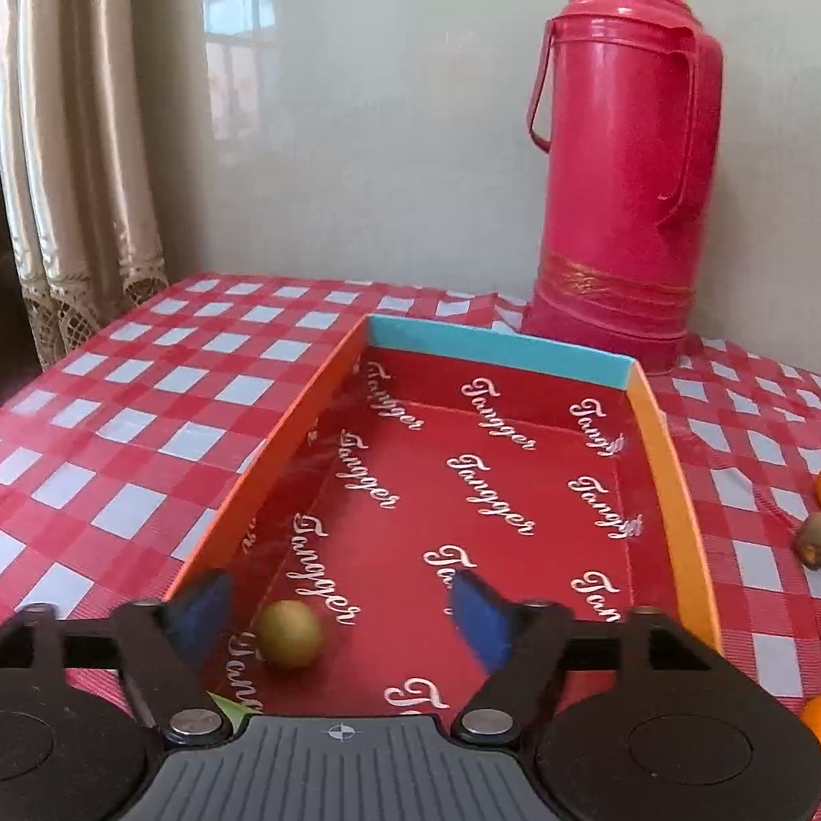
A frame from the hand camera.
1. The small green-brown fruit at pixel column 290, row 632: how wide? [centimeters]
2.4 centimeters.
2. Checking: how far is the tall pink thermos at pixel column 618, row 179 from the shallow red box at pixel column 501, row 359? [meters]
0.176 meters.
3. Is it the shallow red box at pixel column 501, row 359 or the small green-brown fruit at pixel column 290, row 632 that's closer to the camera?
The small green-brown fruit.
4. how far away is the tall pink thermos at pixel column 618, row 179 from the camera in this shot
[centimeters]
27.3 centimeters.
